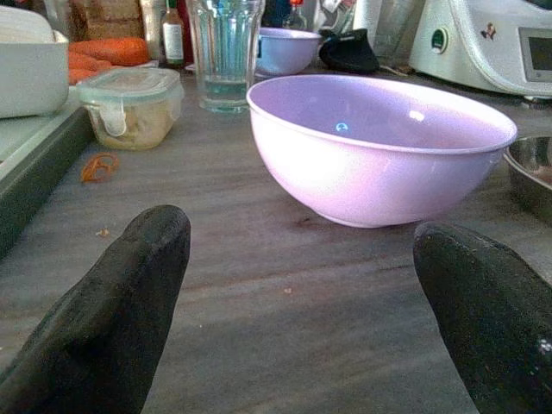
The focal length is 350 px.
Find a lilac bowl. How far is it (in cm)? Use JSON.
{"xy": [374, 153], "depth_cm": 14.0}
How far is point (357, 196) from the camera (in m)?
0.156
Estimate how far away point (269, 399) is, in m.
0.113
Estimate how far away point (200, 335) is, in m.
0.132
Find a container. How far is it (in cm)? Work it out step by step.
Pixel: (131, 103)
Edges: (87, 108), (180, 108)
Span in the image = 180 − 87 = 93 px
Actual span ≈ 6.8 cm
Distance = focal length × actual span ÷ span in the image = 350 × 6.8 ÷ 93 = 25.6 cm
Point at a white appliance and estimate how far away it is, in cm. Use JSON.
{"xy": [489, 45], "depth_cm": 48.4}
